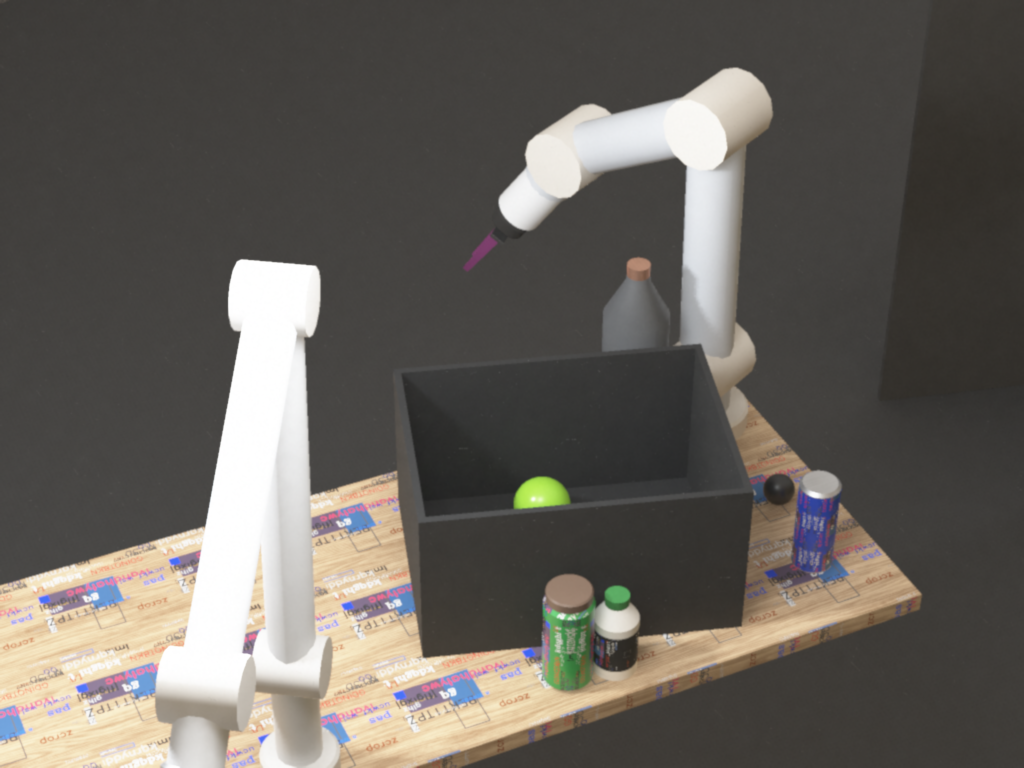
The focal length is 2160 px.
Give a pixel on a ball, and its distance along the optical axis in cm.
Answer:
(779, 489), 285.1 cm

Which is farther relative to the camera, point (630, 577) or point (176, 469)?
point (176, 469)

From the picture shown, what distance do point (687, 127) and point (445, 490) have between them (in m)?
0.58

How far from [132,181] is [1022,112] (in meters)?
2.06

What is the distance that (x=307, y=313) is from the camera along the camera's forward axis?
212.9cm

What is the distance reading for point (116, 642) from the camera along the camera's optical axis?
2670 millimetres

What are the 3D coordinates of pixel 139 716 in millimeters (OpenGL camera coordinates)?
(-443, -396, -2571)

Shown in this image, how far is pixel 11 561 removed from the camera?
3.92 metres

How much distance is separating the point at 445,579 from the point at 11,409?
193.6 centimetres

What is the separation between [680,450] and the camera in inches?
113.76

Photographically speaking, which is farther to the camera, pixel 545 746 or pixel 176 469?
pixel 176 469

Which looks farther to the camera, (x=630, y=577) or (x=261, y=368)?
(x=630, y=577)

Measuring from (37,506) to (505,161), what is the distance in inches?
59.35

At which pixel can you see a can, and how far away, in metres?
(816, 521), 2.715 metres

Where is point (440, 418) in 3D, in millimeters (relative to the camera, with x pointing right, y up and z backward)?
(-93, -45, -2799)

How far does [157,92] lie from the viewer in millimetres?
5269

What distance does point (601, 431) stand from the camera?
285.0 cm

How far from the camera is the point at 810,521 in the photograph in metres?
2.72

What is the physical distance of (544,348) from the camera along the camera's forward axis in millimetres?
4439
